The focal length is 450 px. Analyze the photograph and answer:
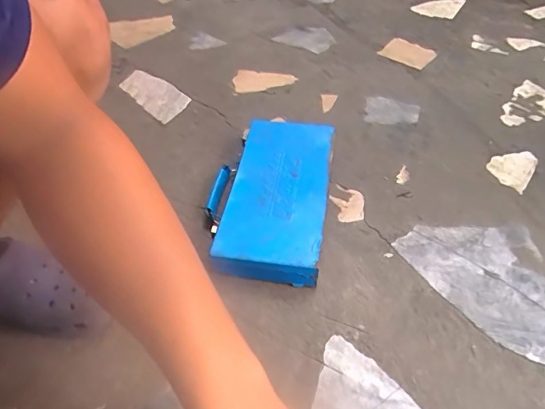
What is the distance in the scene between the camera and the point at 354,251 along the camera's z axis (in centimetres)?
66.3

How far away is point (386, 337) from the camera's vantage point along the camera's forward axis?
569 millimetres

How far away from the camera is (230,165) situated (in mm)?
789

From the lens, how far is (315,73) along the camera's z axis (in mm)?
1006

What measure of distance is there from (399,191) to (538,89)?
45.5 centimetres

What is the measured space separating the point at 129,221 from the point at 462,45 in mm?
1065

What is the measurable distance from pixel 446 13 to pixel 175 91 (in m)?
0.81

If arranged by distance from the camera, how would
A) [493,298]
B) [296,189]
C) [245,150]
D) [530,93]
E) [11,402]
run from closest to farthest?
[11,402] → [493,298] → [296,189] → [245,150] → [530,93]

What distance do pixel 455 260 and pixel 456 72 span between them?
1.838 ft

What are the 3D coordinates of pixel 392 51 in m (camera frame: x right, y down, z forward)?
(0.288, -0.366, 1.069)

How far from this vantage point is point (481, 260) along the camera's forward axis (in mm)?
644

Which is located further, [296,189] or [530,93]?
[530,93]

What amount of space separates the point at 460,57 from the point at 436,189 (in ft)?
1.62

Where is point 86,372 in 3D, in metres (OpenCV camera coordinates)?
(-0.228, 0.206, 0.548)

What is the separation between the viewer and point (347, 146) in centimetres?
81.7

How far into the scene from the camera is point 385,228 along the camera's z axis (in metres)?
0.69

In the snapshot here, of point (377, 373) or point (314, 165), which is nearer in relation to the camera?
point (377, 373)

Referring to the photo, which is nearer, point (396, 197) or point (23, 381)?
point (23, 381)

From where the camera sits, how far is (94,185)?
325 mm

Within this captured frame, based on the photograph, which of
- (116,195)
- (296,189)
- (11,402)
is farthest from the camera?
(296,189)

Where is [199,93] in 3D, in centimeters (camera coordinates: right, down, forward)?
(-15.7, -23.7, 95.6)

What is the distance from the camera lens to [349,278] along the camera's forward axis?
24.82 inches

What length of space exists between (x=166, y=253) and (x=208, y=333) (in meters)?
0.07
